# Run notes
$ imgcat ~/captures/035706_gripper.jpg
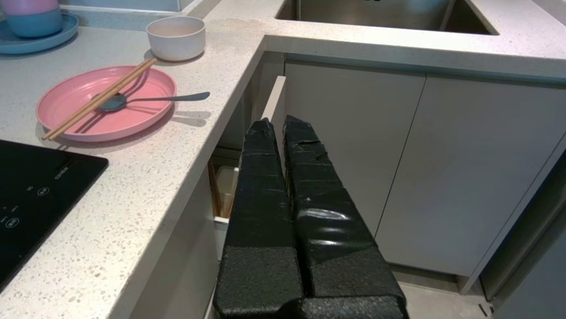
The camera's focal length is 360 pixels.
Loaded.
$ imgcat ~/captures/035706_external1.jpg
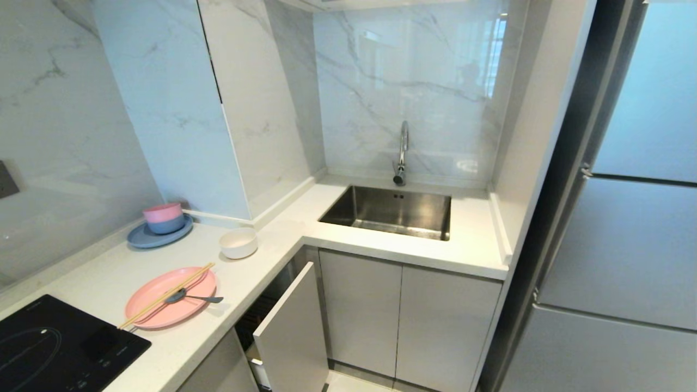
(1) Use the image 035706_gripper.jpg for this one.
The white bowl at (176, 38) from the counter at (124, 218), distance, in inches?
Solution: 15
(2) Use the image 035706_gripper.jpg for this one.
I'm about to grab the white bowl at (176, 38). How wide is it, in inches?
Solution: 4
